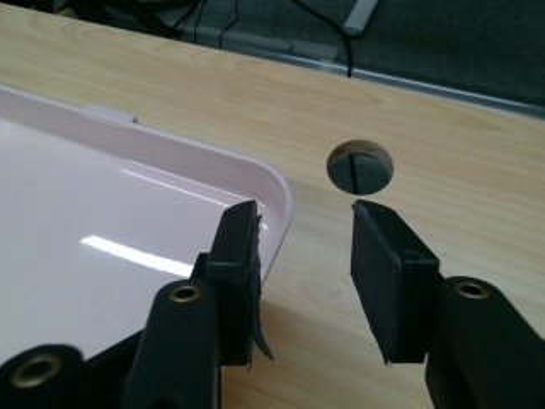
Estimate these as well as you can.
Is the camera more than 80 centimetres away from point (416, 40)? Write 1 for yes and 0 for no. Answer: 1
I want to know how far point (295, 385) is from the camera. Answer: About 21.7 centimetres from the camera.
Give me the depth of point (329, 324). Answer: About 23.1 centimetres.
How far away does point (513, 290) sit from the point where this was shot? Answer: Maybe 22.7 centimetres.
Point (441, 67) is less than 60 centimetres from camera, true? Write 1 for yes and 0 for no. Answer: 0
